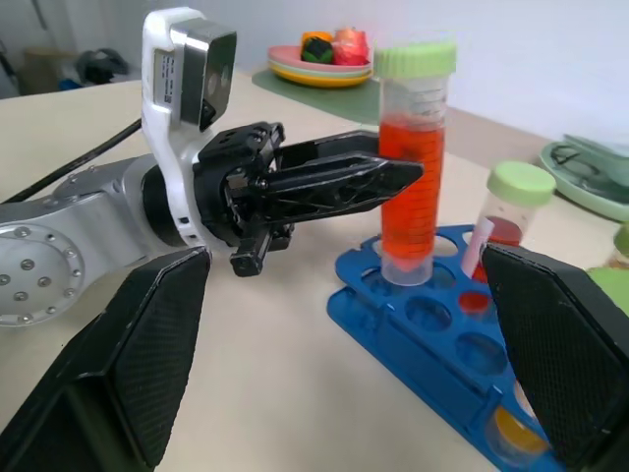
- So how far away from us is the blue rack seen at [442, 353] in this picture in m? Format: JSON
- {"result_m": 0.202}
- the depth at point [238, 299] in m? Format: JSON
- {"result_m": 0.282}
- What's the camera depth reading for point [299, 436] in m? Format: JSON
- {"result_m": 0.207}
- What's the difference between how far point [340, 387] is and how far point [227, 40] is from the camera in m? Format: JSON
- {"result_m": 0.060}
